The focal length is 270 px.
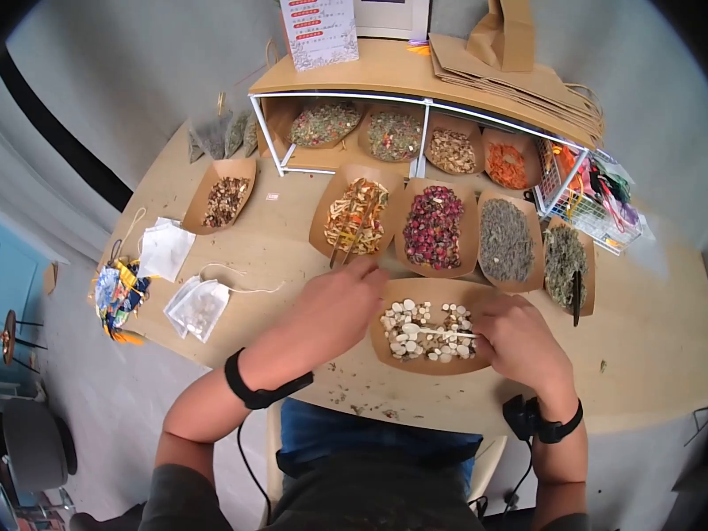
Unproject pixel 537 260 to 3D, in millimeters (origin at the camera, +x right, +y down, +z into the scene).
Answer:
(295, -13, 367)

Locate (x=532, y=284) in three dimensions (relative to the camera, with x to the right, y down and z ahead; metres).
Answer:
(0.272, 0.024, 0.350)

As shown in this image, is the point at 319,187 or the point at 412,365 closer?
the point at 412,365

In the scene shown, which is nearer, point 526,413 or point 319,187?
point 526,413

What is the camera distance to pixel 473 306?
1.169 ft

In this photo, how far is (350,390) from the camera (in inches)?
13.00

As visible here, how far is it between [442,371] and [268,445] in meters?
0.432

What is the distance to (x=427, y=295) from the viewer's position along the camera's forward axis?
372 mm

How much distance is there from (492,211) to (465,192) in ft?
0.203

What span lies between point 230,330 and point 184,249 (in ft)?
0.620

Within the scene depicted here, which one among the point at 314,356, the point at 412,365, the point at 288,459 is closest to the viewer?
the point at 314,356

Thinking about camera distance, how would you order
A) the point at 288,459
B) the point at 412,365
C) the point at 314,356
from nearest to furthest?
the point at 314,356 < the point at 412,365 < the point at 288,459

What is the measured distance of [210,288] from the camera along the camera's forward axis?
0.374 meters

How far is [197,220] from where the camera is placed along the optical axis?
0.456m

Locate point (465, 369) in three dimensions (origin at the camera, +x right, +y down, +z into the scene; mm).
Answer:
(151, 136, 325)

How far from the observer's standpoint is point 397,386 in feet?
1.077

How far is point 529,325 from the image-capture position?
0.774ft

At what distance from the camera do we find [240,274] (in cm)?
40.7

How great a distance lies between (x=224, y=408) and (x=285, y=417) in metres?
0.274

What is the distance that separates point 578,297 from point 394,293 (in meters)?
0.306

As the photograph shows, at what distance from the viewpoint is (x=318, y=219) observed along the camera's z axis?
1.349ft

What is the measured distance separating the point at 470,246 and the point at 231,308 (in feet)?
1.215

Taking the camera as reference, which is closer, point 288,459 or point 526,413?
point 526,413
